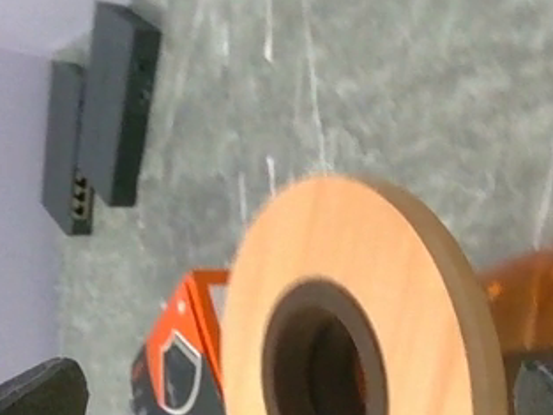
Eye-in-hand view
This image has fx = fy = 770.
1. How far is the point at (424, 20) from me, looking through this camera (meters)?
approx. 0.386 meters
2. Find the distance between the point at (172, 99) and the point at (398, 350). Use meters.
approx. 0.483 meters
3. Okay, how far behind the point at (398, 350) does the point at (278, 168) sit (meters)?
approx. 0.314 meters
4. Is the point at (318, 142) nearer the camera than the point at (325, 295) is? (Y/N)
N
